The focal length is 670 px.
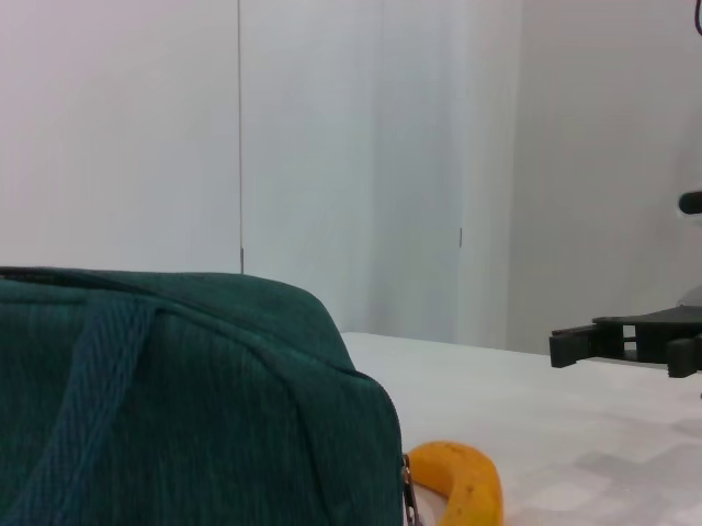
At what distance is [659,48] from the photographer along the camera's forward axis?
140.3cm

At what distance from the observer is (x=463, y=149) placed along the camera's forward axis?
1.318 metres

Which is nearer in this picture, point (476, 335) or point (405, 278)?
point (405, 278)

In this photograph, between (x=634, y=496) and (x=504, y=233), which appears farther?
(x=504, y=233)

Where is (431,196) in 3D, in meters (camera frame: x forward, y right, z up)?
(1.209, 0.159, 0.126)

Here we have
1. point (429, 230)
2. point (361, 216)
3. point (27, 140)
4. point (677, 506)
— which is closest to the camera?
point (677, 506)

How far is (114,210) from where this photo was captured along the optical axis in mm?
621

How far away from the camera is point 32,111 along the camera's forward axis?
1.794 feet

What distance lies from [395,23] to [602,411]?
67.6 centimetres

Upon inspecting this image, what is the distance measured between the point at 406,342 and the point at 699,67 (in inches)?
35.88

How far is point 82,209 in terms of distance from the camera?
1.941 ft

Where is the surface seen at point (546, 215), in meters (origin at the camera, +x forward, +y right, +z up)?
(1.529, 0.462, 0.116)

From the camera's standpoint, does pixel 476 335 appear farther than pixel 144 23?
Yes

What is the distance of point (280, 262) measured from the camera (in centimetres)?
84.2

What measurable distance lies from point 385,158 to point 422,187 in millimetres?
146

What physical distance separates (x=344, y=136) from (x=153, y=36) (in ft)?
1.172

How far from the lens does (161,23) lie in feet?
2.146

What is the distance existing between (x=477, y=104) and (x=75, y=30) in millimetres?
942

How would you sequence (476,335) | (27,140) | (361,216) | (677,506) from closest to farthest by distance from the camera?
(677,506), (27,140), (361,216), (476,335)

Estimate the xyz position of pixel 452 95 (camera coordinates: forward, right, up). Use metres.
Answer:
(1.254, 0.203, 0.319)

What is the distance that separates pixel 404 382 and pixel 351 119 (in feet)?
1.337

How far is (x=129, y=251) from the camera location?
638mm

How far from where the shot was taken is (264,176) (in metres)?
0.804
